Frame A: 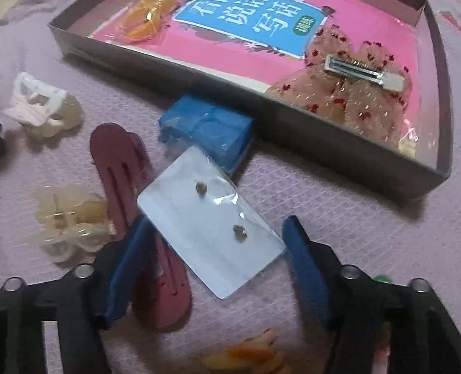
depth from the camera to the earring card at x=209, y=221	117mm
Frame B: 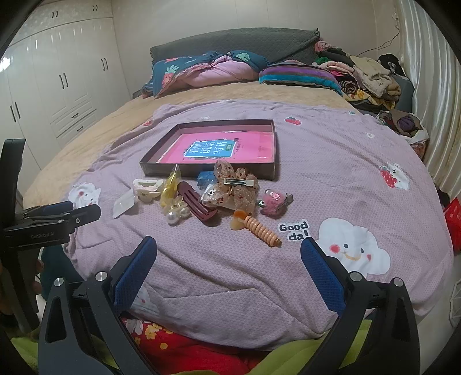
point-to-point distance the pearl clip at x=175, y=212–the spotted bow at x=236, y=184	109mm
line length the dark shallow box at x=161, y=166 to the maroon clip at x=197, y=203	133mm
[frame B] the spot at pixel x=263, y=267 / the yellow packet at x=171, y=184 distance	207mm
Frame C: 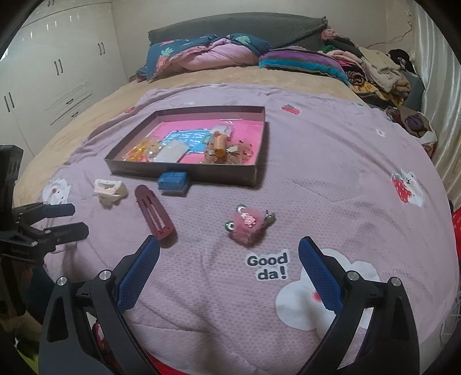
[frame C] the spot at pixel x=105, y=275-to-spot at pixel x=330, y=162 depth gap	210mm
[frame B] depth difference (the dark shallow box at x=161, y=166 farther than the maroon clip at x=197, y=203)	62mm
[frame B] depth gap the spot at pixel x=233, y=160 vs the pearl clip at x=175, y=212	117mm
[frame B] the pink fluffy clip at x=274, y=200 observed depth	262mm
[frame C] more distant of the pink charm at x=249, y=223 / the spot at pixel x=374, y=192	the spot at pixel x=374, y=192
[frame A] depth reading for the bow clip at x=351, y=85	121mm
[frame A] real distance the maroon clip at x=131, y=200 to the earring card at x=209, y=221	41mm
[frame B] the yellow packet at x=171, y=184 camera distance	306mm
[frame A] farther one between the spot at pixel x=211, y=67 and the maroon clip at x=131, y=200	the spot at pixel x=211, y=67
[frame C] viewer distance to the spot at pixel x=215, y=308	148mm
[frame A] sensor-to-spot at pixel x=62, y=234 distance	107mm
